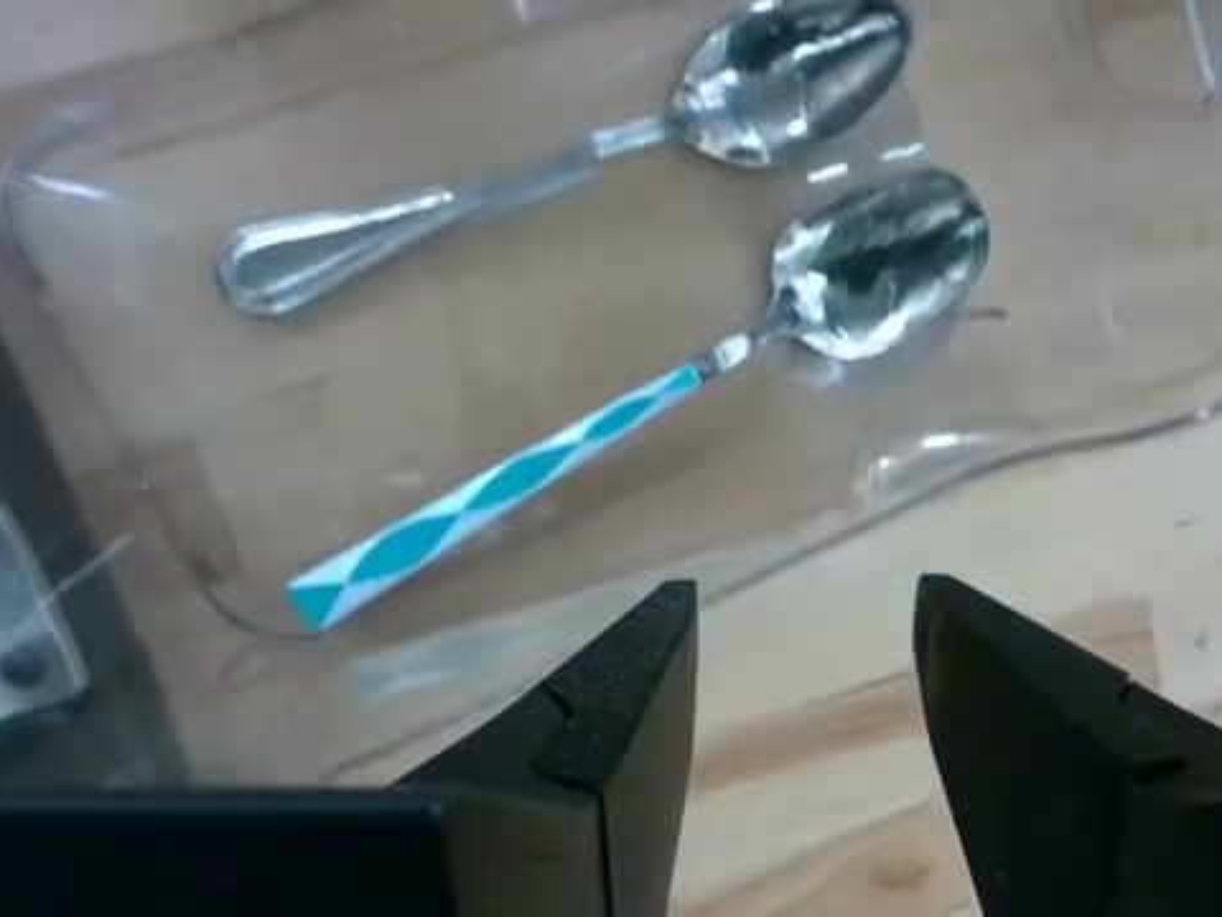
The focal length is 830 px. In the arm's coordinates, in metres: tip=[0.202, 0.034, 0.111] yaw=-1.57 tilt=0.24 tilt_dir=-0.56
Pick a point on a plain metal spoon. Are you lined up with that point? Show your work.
Plain metal spoon: at (571, 154)
Where the gripper would land: (712, 471)
Gap right in the picture ≈ -0.037 m
Gap up in the picture ≈ 0.085 m
Picture right, in the arm's axes = (cos(yaw), sin(yaw)) = (cos(-1.57), sin(-1.57)) = (0.001, -1.000)
Picture up, in the arm's axes = (-sin(yaw), cos(yaw)) = (1.000, 0.001)
Move = gap right * picture right + gap up * picture up = -0.037 * (0.001, -1.000) + 0.085 * (1.000, 0.001) = (0.085, 0.037) m
Target = tip + move = (0.202, 0.034) + (0.085, 0.037) = (0.287, 0.071) m
Distance to move = sqrt(0.085^2 + 0.037^2) = 0.093 m
Lined up (within 0.02 m)? 0.093 >= 0.02, so no
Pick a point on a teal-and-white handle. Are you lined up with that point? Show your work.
Teal-and-white handle: at (673, 396)
Where the gripper would land: (712, 471)
Gap right in the picture ≈ -0.012 m
Gap up in the picture ≈ 0.023 m
Picture right, in the arm's axes = (cos(yaw), sin(yaw)) = (cos(-1.57), sin(-1.57)) = (0.001, -1.000)
Picture up, in the arm's axes = (-sin(yaw), cos(yaw)) = (1.000, 0.001)
Move = gap right * picture right + gap up * picture up = -0.012 * (0.001, -1.000) + 0.023 * (1.000, 0.001) = (0.023, 0.012) m
Target = tip + move = (0.202, 0.034) + (0.023, 0.012) = (0.225, 0.046) m
Distance to move = sqrt(0.023^2 + 0.012^2) = 0.026 m
Lined up (within 0.02 m)? 0.026 >= 0.02, so no
